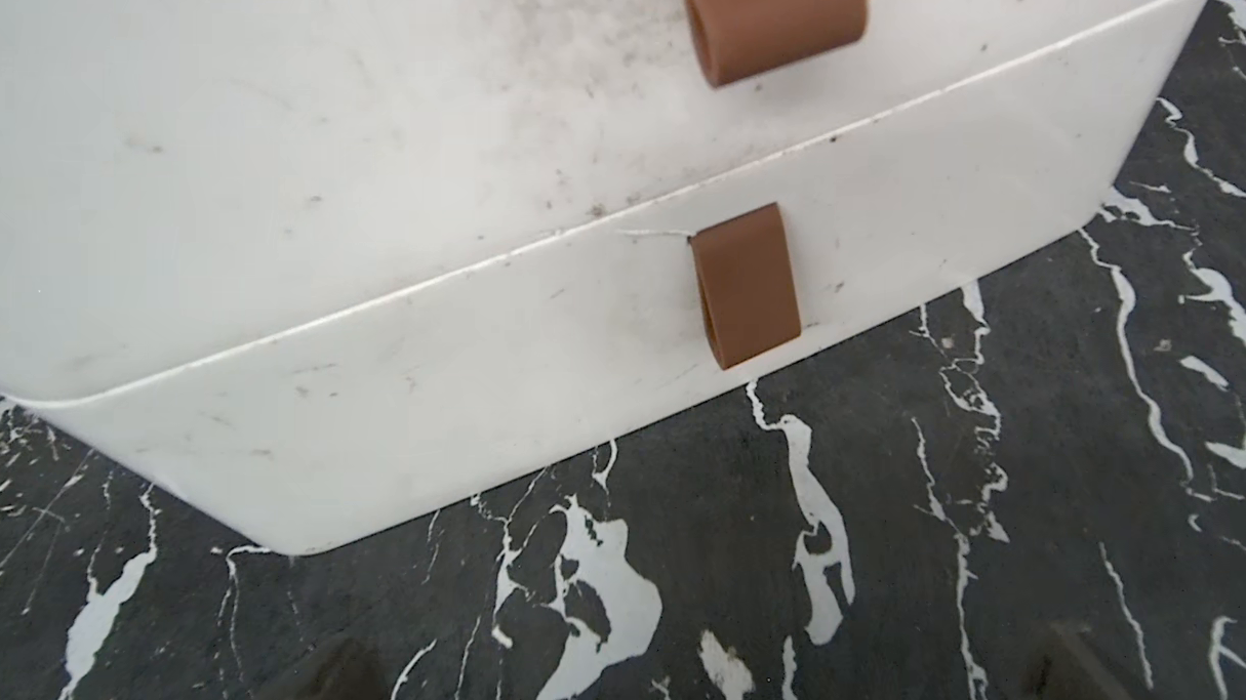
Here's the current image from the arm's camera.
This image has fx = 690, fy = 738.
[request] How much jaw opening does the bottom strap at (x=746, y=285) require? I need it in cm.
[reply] 2.2
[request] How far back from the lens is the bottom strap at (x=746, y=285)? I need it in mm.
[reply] 152
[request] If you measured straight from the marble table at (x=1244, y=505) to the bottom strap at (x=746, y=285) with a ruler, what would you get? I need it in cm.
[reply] 12.8
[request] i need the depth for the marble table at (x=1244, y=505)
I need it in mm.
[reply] 162
